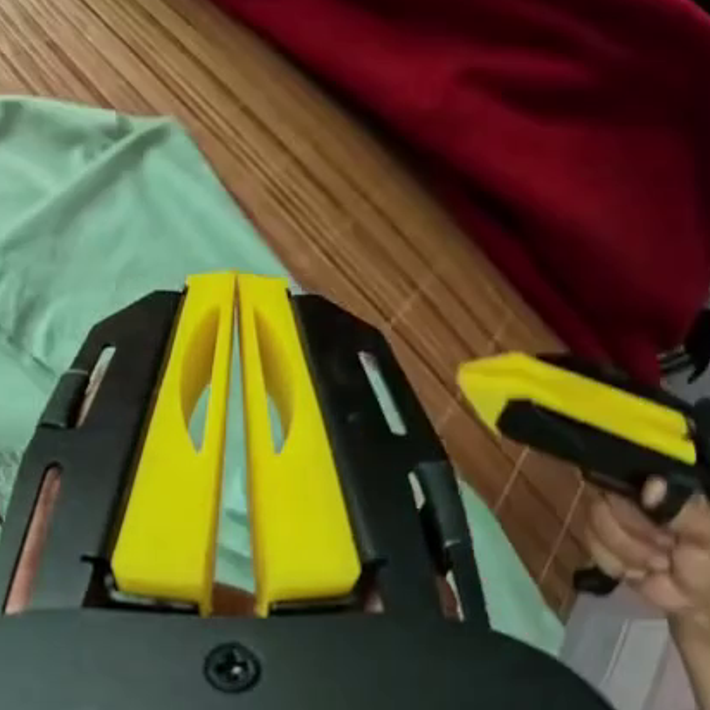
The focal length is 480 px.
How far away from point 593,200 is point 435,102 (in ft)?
0.518

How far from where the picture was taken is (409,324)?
1.157 ft

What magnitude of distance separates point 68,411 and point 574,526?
0.411 m

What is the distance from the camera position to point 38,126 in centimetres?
23.0

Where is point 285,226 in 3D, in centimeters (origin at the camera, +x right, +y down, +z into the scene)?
(-4.6, -8.7, 32.1)

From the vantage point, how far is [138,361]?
8.7 cm

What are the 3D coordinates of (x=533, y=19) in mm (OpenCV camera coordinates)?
(152, -245, 311)

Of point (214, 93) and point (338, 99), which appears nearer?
point (214, 93)

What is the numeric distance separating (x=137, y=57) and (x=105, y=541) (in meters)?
0.370

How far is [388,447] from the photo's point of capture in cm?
8.6

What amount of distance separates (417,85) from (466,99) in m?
0.039

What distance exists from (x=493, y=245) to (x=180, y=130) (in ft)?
0.933

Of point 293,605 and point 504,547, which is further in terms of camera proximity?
point 504,547

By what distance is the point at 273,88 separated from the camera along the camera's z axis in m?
0.363

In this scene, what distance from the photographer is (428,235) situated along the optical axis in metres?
0.400

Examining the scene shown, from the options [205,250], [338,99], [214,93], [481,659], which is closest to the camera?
[481,659]

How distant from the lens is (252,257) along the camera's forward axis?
28.2 centimetres

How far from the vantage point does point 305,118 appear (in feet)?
1.220

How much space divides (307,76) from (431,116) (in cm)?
12.7

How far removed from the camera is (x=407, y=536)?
74mm

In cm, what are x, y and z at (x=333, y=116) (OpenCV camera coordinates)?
(-1.2, -20.5, 39.0)

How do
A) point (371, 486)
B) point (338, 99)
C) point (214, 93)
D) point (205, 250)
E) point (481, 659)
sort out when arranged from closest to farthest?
point (481, 659) → point (371, 486) → point (205, 250) → point (214, 93) → point (338, 99)

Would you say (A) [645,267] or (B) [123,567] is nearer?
(B) [123,567]
